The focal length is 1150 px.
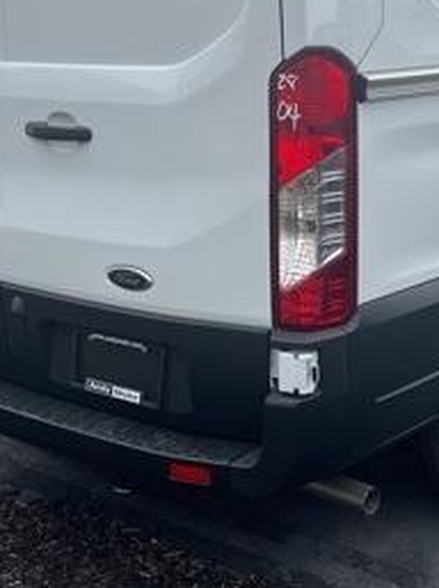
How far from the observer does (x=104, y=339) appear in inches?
129

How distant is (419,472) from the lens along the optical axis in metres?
4.11

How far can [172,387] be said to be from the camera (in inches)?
124

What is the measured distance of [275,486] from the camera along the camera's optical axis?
302 cm

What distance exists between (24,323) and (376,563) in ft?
4.33

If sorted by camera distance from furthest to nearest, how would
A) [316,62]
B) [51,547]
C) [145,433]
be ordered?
1. [51,547]
2. [145,433]
3. [316,62]

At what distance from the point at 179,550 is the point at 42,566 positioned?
16.8 inches

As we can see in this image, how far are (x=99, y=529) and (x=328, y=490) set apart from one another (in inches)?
37.3

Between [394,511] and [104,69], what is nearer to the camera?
[104,69]

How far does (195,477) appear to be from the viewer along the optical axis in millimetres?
3106

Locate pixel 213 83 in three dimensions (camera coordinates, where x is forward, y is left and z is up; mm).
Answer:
(2876, 14, 526)

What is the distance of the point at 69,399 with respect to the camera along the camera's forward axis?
3.46 meters

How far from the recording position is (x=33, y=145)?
11.0ft

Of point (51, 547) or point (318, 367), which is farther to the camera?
point (51, 547)

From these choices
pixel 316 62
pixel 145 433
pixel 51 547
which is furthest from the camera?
pixel 51 547

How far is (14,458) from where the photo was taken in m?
4.60

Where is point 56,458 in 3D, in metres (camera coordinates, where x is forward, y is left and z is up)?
(4.59, 0.62, -0.63)

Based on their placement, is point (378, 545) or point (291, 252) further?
point (378, 545)

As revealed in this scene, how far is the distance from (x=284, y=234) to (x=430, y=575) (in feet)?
4.37

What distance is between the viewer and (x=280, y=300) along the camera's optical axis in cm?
291

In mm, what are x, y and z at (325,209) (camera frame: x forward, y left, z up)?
(2834, -263, 209)

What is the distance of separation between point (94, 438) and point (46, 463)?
1.34 m

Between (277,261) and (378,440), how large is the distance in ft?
2.11
